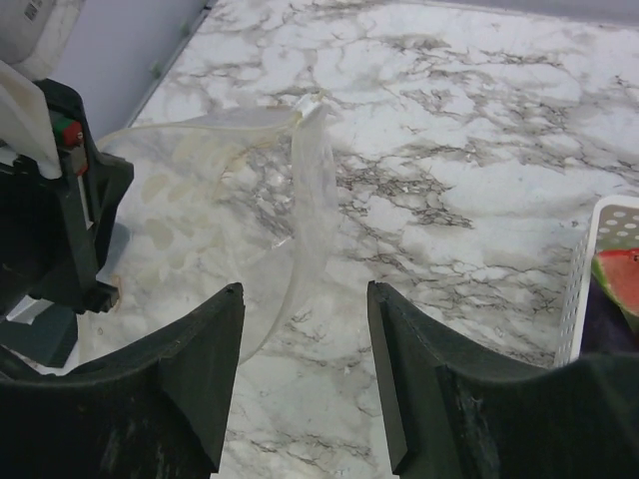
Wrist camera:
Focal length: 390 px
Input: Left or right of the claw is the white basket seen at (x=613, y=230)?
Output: right
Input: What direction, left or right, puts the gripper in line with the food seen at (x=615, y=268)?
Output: right
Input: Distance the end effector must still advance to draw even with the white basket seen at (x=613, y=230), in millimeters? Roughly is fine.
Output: 161 mm
